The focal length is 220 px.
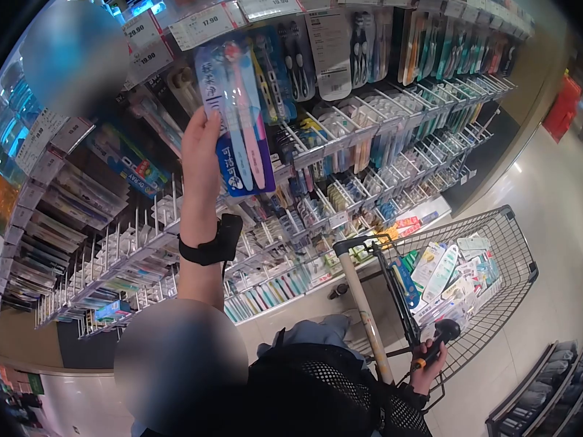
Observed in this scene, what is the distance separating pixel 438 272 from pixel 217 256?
0.728m

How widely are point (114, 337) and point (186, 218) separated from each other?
123.6cm

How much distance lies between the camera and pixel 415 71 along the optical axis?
1.293 feet

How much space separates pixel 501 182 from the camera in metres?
1.489

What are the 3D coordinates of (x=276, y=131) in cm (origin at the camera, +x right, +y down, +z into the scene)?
(-3.6, -20.2, 49.4)

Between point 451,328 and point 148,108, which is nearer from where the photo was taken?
point 148,108

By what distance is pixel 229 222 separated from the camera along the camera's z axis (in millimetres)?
326

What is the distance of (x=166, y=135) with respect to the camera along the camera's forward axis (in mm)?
304

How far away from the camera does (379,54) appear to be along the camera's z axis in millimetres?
371

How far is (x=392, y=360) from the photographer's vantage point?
1.146 metres

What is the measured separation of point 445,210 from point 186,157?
64.82 inches

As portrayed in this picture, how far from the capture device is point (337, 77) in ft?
1.253

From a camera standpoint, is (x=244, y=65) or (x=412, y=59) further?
(x=412, y=59)

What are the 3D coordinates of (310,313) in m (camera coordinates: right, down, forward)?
(0.117, 0.594, 1.313)

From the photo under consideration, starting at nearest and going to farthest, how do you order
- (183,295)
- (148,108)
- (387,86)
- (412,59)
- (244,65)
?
(244,65) < (148,108) < (183,295) < (412,59) < (387,86)

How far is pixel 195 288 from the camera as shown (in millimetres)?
302

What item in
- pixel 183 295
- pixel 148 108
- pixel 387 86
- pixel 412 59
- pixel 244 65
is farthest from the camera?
pixel 387 86

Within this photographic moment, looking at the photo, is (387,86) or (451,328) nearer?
(451,328)

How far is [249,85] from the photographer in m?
0.210

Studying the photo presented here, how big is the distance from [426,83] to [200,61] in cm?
63.8

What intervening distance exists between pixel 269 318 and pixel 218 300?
45.27 inches

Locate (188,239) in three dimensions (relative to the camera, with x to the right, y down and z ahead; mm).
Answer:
(-135, 27, 271)

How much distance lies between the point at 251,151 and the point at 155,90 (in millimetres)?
178
